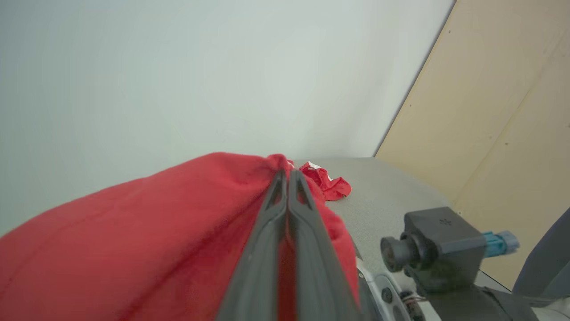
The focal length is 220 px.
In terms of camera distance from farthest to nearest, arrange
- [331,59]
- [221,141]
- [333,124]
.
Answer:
[333,124] → [331,59] → [221,141]

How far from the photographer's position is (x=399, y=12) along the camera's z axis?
3.321ft

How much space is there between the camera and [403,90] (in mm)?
1444

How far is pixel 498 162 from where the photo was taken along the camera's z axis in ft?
3.396

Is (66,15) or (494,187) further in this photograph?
(494,187)

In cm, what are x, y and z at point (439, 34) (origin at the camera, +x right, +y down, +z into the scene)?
(97.9, -87.3, 132.3)

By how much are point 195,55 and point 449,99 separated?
137.2 cm

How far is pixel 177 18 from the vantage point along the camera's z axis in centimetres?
49.3

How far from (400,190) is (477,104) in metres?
0.733

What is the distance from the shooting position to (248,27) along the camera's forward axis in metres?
0.612

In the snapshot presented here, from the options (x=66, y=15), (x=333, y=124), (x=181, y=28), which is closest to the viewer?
(x=66, y=15)

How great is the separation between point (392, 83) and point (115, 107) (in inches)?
54.20

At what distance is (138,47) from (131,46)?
1.5cm

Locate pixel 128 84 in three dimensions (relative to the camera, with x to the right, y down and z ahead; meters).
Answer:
(-0.377, -0.207, 0.497)

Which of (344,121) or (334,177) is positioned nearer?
(334,177)

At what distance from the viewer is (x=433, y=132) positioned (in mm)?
1306

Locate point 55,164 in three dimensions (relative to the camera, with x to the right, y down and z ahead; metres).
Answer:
(-0.545, -0.014, 0.477)

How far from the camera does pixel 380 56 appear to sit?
1.087m

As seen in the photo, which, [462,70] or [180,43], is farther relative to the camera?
[462,70]

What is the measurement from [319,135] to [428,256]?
3.302 feet

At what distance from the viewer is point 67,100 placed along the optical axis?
43.8cm

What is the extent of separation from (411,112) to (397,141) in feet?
0.667

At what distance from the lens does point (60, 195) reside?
51.1cm
